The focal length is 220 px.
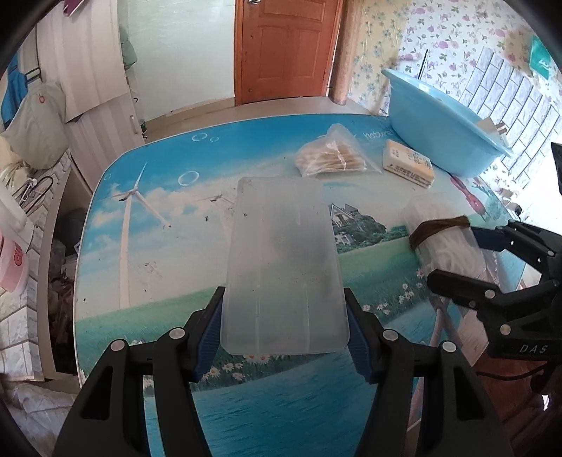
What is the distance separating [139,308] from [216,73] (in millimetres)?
1601

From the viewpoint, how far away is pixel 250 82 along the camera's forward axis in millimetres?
1325

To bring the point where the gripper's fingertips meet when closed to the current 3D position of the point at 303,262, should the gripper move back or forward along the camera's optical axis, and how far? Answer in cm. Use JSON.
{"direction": "back", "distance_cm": 2.1}

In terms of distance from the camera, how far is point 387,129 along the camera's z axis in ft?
0.949

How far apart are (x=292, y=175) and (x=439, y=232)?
13.7 cm

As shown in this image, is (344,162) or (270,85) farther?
(270,85)

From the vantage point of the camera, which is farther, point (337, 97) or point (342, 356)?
point (337, 97)

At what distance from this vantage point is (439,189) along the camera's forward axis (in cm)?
21.1

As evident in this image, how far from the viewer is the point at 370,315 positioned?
0.088m

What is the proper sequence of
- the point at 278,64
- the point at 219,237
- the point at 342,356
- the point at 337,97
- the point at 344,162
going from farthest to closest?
the point at 337,97 → the point at 278,64 → the point at 344,162 → the point at 219,237 → the point at 342,356

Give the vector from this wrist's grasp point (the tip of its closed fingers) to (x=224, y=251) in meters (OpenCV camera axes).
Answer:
(-0.039, -0.024, 0.014)

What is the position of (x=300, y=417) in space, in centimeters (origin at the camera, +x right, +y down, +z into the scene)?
(1.0, 9.9, 8.6)

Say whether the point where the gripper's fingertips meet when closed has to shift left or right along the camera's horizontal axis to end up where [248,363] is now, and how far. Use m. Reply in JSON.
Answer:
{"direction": "left", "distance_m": 0.019}

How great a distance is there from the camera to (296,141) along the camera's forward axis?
0.762 feet

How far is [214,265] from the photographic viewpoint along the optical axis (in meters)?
0.138

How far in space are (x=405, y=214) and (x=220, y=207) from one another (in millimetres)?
158

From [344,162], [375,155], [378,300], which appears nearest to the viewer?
[378,300]

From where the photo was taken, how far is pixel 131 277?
0.126 meters

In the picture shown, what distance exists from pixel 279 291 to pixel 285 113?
1595mm

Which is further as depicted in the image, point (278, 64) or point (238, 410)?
point (278, 64)

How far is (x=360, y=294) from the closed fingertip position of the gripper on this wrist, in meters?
0.052

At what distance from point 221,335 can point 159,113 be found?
161.6cm

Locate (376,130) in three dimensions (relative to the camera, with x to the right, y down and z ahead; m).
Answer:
(0.142, -0.158, 0.277)

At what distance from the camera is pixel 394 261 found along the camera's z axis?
0.148 m

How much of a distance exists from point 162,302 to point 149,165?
0.161 metres

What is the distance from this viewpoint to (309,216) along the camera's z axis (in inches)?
4.96

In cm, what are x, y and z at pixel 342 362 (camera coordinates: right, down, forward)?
(3.5, 7.4, 10.6)
